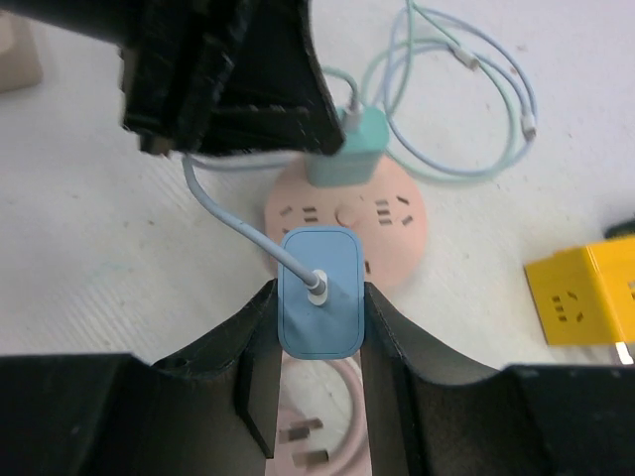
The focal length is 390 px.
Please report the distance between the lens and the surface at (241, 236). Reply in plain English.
Around 0.254 meters.

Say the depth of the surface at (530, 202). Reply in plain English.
Approximately 0.295 meters.

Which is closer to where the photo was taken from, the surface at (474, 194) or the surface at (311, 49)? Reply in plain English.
The surface at (311, 49) is in front.

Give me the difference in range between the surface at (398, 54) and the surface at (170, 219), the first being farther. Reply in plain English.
Approximately 0.063 meters.

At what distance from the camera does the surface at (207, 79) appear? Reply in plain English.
That's 0.124 meters.

